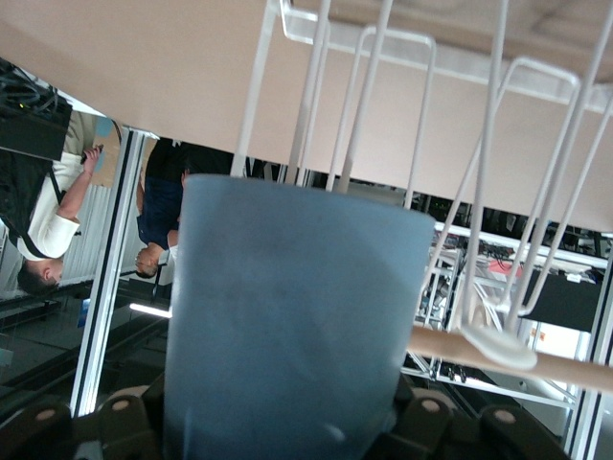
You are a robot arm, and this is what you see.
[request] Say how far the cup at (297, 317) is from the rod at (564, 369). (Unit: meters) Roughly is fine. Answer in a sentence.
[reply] The segment joining the cup at (297, 317) and the rod at (564, 369) has a length of 0.13 meters.
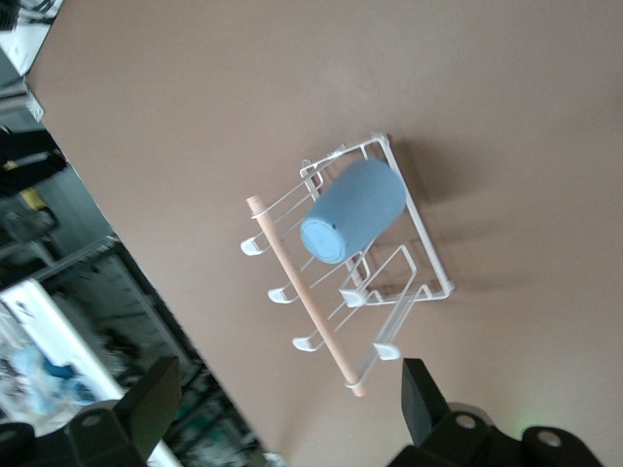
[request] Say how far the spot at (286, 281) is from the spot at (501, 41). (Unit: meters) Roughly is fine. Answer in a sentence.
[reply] The segment joining the spot at (286, 281) and the spot at (501, 41) has a length of 0.47 meters.
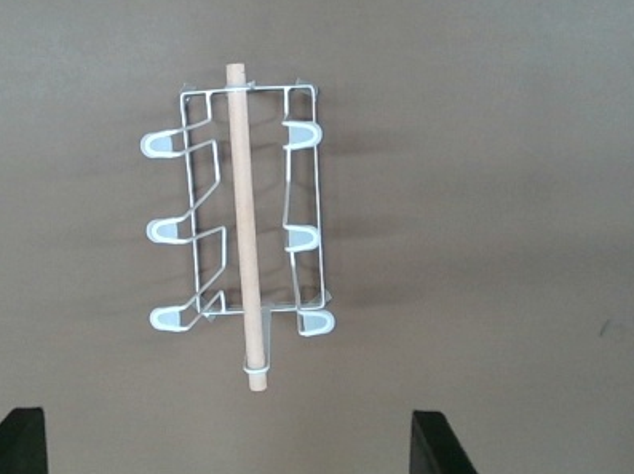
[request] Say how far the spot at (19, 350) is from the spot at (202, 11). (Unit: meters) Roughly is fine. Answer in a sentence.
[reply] The segment joining the spot at (19, 350) and the spot at (202, 11) has a length of 0.41 meters.
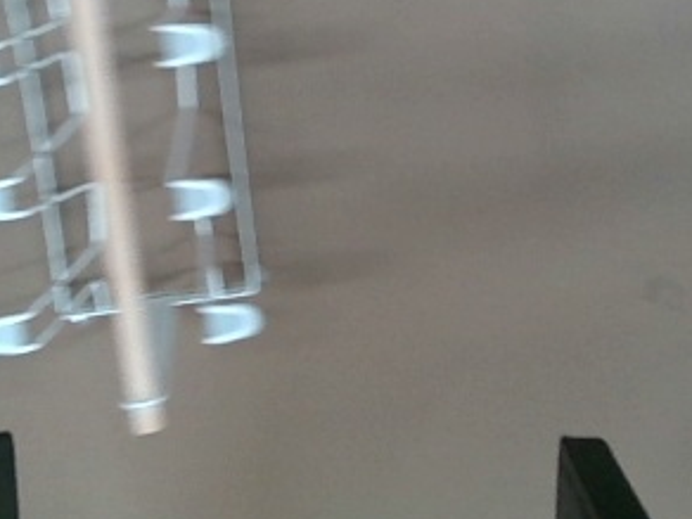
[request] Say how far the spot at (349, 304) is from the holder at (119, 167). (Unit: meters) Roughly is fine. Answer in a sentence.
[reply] The segment joining the spot at (349, 304) and the holder at (119, 167) has a length of 0.26 meters.
